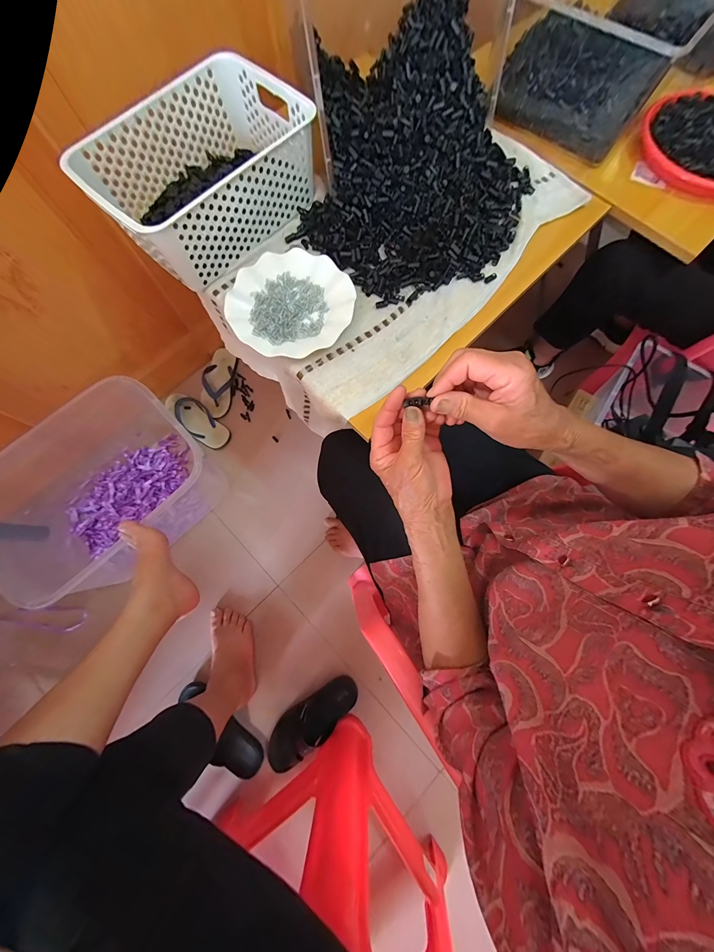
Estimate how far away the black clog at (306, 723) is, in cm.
77.5
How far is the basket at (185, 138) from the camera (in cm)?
47.5
